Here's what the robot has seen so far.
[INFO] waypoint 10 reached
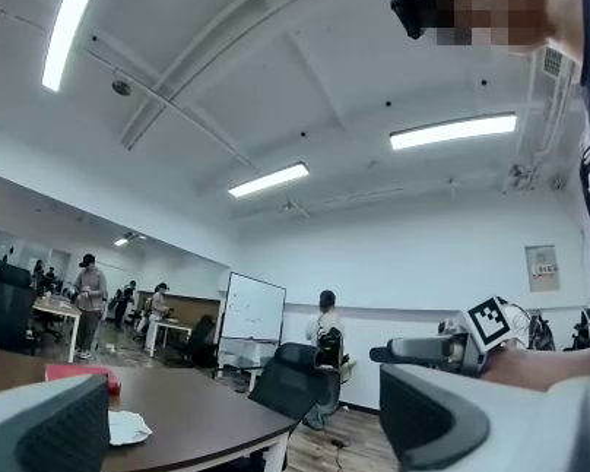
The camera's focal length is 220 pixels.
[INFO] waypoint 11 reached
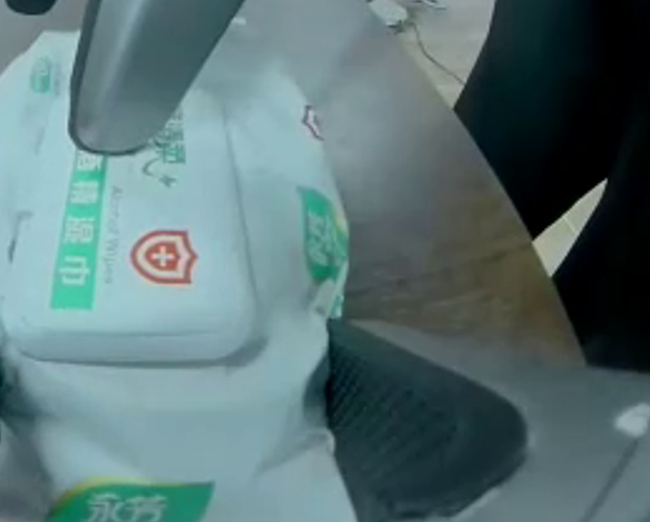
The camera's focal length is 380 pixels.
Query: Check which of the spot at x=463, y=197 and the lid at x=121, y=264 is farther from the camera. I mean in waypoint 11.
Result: spot at x=463, y=197
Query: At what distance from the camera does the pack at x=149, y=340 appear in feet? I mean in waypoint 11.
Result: 0.3
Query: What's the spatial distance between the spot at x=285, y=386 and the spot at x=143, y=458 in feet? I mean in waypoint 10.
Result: 3.4
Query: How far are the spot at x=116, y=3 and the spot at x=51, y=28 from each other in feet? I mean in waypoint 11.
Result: 0.6
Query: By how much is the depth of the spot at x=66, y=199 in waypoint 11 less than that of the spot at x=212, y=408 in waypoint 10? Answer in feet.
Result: 2.0
